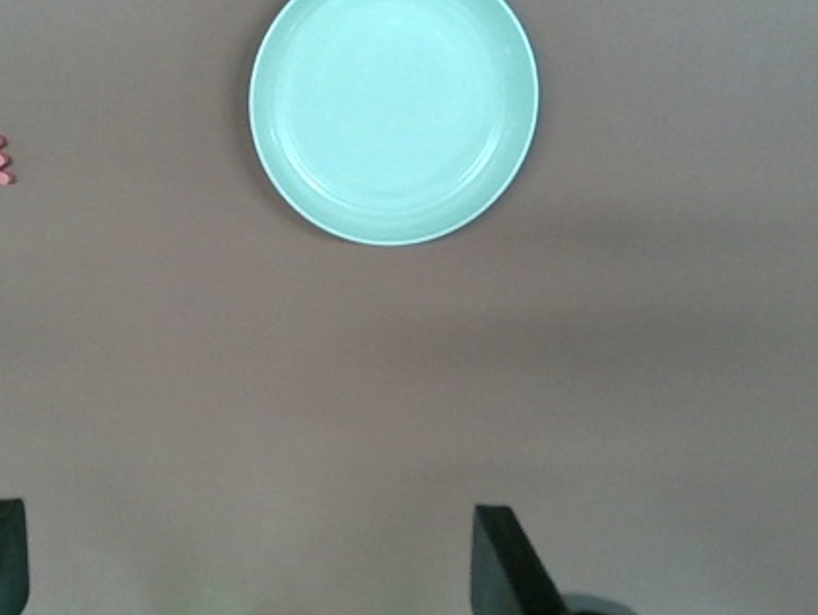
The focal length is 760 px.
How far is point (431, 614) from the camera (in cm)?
66.6
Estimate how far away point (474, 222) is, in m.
0.568
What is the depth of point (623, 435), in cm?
61.7
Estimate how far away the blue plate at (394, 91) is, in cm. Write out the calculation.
Physical span ≈ 19.8 cm
Edges: (249, 98), (537, 98)
Span in the image = 537 − 249 = 288 px
Depth = focal length × physical span / span in the image = 760 × 19.8 / 288 = 52.2 cm
